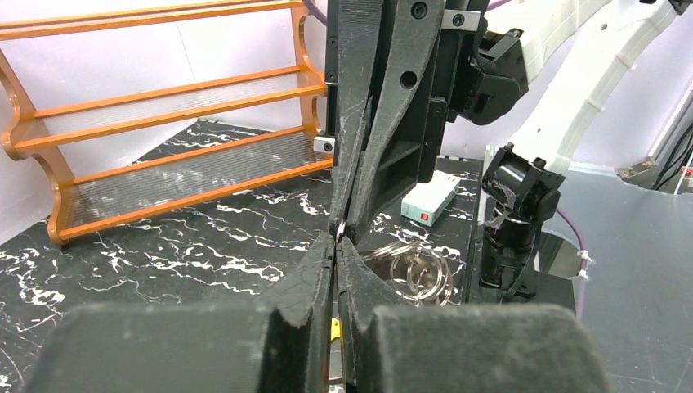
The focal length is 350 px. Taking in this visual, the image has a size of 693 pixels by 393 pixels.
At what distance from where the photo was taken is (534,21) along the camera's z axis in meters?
0.288

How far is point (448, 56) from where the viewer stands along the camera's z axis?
190mm

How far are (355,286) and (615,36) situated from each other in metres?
0.445

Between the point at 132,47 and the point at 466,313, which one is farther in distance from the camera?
the point at 132,47

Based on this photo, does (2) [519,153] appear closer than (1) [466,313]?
No

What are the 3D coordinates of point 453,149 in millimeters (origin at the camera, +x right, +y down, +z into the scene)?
(252, -112, 781)

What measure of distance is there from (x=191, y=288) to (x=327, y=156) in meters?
0.372

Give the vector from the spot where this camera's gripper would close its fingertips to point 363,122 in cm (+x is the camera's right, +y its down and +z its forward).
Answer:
(1.3, -5.3, 1.4)

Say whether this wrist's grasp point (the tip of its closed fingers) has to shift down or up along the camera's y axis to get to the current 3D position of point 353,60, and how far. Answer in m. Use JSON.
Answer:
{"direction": "up", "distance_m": 0.085}

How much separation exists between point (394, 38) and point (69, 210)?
2.161 feet

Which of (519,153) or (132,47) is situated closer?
(519,153)

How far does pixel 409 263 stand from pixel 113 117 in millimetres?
557

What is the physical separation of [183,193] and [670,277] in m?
0.760

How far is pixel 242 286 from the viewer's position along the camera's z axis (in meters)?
0.482

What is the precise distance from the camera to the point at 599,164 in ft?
2.250

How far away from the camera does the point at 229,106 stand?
0.588 meters

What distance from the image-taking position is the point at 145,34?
75.8 cm

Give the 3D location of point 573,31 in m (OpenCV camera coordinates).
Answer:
(0.216, -0.156, 0.324)

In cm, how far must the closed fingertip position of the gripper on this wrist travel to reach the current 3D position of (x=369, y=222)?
2.4

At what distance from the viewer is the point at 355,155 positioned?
15.8 centimetres

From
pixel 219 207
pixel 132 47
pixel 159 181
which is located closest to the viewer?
pixel 219 207

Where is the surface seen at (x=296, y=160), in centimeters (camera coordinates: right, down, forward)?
(-9.0, -8.1, 72.3)

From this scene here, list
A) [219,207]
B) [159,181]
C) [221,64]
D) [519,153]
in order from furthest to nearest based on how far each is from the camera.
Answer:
[221,64] > [159,181] > [219,207] > [519,153]

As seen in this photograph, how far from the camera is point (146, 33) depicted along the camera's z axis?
2.492ft

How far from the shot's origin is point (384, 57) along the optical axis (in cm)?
17.4

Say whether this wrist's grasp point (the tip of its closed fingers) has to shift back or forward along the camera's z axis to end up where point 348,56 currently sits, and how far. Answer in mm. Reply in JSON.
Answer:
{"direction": "forward", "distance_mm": 22}

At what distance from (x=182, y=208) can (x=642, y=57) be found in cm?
82.1
